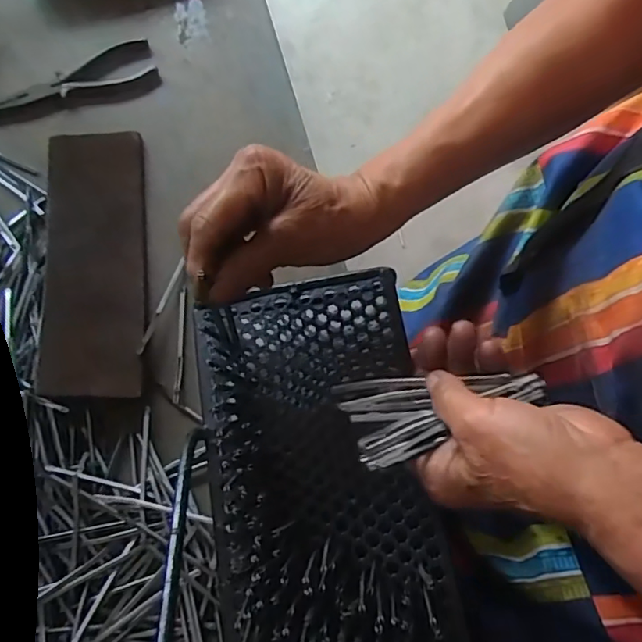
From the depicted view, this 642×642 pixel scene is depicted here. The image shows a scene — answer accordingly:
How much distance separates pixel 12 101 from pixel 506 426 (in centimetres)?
55.5

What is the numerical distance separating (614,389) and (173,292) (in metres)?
0.348

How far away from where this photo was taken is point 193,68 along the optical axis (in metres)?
0.544

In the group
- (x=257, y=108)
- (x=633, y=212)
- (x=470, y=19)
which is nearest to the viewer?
(x=633, y=212)

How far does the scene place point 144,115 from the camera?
52.8 centimetres

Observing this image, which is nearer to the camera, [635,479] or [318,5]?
[635,479]

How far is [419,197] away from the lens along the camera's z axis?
1.092ft

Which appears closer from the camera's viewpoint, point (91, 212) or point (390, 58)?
point (91, 212)

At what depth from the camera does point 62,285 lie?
475mm

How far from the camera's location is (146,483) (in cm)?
43.8

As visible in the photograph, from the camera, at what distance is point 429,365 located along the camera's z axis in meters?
0.324

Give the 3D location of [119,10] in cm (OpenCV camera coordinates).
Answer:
(-21.0, -32.4, 56.9)

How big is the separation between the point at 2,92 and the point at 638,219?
58.2 centimetres

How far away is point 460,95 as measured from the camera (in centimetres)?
32.4

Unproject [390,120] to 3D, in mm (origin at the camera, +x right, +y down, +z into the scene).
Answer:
(138, -401, 1091)

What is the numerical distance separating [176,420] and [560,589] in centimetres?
31.5

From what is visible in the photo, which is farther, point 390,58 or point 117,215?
point 390,58

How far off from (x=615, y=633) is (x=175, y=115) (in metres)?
0.550

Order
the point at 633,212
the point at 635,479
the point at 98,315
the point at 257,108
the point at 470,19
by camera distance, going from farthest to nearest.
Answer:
the point at 470,19 → the point at 257,108 → the point at 98,315 → the point at 633,212 → the point at 635,479

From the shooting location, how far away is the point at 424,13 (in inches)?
45.23

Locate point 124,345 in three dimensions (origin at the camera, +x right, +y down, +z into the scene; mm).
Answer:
(-166, 21, 460)

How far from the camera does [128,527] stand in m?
0.429

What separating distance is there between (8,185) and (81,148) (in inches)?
3.23
